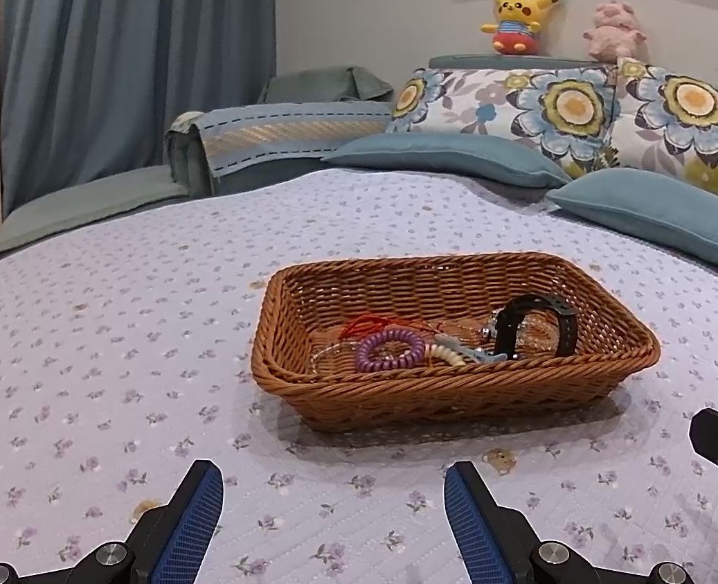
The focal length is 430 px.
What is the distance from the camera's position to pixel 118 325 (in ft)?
1.320

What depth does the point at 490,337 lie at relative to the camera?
14.11 inches

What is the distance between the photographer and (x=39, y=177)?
5.303ft

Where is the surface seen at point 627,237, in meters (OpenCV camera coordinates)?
(0.498, -0.119, 0.682)

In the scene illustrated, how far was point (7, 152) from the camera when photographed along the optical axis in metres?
1.380

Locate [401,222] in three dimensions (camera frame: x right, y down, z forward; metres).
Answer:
(0.078, -0.127, 0.770)

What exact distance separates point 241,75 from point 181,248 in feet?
6.418

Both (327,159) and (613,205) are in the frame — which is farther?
(327,159)

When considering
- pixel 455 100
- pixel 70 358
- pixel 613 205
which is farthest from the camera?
pixel 455 100

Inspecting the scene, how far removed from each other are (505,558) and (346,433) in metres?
0.209

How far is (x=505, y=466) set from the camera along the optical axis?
0.241m

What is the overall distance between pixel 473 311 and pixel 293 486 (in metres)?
0.249

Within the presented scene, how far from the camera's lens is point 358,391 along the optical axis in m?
0.230

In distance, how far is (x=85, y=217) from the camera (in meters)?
1.080

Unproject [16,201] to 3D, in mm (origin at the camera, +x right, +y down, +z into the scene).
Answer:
(-1593, -507, 1523)

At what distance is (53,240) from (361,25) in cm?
162.0

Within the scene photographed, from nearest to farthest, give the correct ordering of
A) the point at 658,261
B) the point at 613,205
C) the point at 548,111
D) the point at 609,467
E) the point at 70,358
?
1. the point at 609,467
2. the point at 70,358
3. the point at 658,261
4. the point at 613,205
5. the point at 548,111

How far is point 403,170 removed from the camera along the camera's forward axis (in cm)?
105.9

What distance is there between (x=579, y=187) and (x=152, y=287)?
0.766 m

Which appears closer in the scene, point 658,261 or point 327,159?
point 658,261

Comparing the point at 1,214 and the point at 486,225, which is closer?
the point at 486,225

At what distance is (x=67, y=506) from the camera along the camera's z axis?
18.7 cm

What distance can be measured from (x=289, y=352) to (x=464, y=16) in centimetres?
158.1
